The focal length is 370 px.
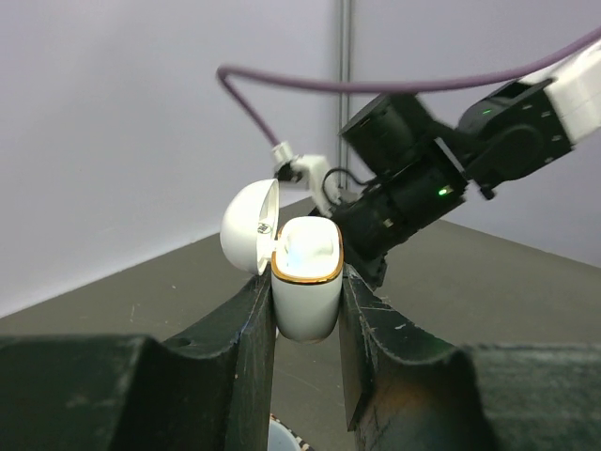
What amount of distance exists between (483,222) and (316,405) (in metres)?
0.61

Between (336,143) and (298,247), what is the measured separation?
0.96 m

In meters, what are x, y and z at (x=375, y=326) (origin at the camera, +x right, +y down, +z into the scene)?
(0.016, 0.023, 0.086)

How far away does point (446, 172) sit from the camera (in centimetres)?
30.6

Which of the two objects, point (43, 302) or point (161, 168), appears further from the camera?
point (161, 168)

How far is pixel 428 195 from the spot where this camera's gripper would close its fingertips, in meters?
0.20

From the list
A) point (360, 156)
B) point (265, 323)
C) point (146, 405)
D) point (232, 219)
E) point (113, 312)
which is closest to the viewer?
point (146, 405)

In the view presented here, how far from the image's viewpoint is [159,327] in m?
0.53

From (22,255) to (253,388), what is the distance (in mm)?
669

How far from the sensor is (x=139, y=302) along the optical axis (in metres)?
0.58

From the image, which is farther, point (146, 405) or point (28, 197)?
point (28, 197)

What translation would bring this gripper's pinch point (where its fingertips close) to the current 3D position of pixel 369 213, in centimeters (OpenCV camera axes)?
(5.8, -3.0, 18.7)

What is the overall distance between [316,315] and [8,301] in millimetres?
680

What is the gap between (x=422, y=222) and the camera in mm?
328

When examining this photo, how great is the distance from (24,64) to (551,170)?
0.90 meters

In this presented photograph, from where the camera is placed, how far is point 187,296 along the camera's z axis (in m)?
0.60

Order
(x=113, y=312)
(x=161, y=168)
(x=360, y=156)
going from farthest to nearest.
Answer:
(x=161, y=168), (x=113, y=312), (x=360, y=156)

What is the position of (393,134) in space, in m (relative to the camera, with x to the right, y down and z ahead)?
(0.072, -0.074, 0.298)

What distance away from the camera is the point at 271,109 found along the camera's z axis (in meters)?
0.85

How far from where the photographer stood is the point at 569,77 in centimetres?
26.1

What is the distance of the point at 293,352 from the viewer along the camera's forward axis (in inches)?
18.83

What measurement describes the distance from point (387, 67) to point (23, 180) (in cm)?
76.8

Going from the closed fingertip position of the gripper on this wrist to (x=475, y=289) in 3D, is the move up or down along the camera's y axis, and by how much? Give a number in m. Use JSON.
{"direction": "down", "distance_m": 0.083}

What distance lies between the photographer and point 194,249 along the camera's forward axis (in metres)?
0.73

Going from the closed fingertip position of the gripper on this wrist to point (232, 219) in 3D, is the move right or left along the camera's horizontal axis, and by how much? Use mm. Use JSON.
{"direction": "left", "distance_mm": 25}

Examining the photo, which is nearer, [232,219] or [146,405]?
[146,405]

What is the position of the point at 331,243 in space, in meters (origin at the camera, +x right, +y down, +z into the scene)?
(0.008, 0.006, 0.117)
